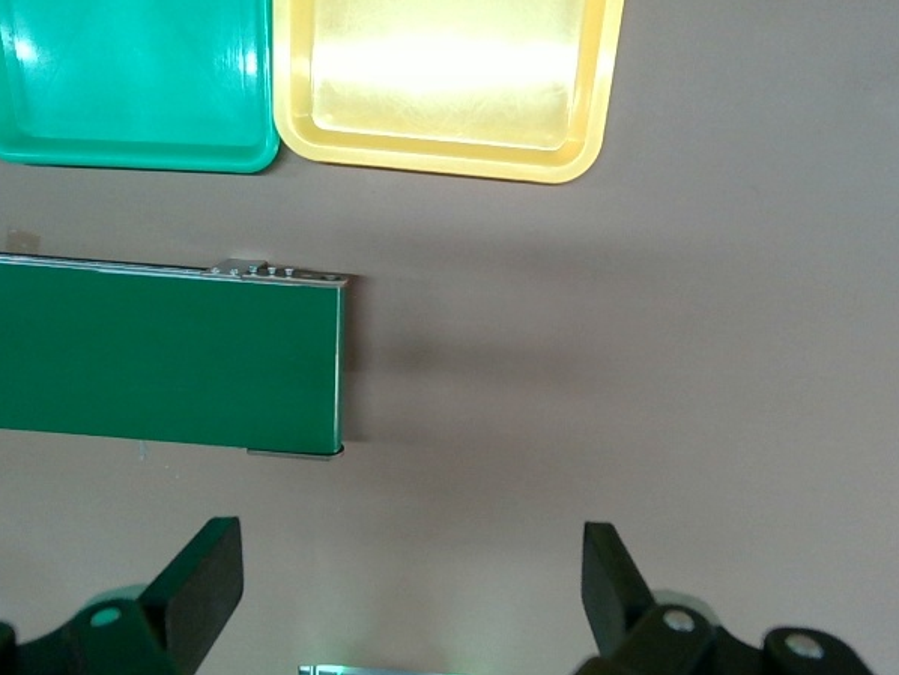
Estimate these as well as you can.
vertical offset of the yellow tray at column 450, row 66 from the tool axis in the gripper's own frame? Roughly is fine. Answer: up by 9 inches
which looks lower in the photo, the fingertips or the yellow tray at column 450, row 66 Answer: the fingertips
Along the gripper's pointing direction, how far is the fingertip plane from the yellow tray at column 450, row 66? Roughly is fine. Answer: approximately 13 inches
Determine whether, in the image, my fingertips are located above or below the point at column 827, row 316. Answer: below
